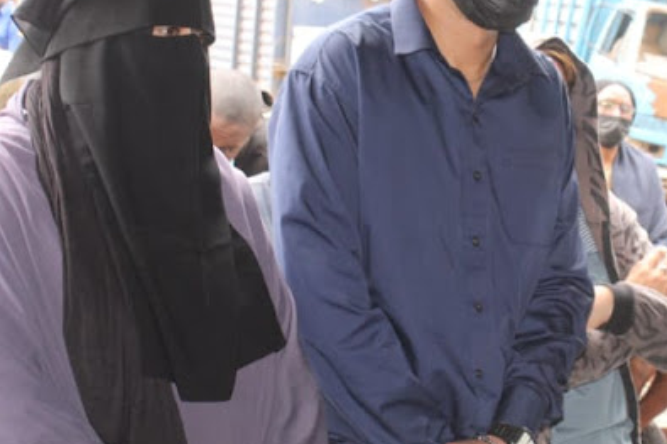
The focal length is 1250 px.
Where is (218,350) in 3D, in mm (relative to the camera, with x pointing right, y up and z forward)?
(-202, -227, 2259)

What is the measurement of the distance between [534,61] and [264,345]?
3.21ft

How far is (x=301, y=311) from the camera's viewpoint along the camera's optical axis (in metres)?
2.59

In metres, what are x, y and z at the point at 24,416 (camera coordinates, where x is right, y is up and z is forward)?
(-0.50, -0.31, 2.08)

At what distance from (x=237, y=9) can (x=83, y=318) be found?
9.12m

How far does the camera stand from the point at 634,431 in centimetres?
327

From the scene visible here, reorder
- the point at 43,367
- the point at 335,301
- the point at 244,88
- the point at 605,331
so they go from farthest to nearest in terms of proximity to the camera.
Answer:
the point at 244,88 → the point at 605,331 → the point at 335,301 → the point at 43,367

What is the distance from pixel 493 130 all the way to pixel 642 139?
1192 cm

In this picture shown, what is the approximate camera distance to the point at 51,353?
217 cm

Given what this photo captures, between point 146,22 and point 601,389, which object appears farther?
point 601,389

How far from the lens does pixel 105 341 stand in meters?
2.17

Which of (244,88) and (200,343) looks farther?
(244,88)

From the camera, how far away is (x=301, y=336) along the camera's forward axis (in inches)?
103

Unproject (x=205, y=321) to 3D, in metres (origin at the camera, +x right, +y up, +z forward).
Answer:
(-0.22, -0.17, 2.24)

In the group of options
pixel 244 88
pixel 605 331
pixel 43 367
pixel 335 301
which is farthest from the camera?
pixel 244 88

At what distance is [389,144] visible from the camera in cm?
263

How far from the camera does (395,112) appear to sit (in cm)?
266

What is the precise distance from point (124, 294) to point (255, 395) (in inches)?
14.7

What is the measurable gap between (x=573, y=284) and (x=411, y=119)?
55 cm

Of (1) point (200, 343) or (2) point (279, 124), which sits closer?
(1) point (200, 343)

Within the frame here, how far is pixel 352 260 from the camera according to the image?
8.43ft

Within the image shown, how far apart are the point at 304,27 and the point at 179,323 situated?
829cm

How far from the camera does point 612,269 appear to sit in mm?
3246
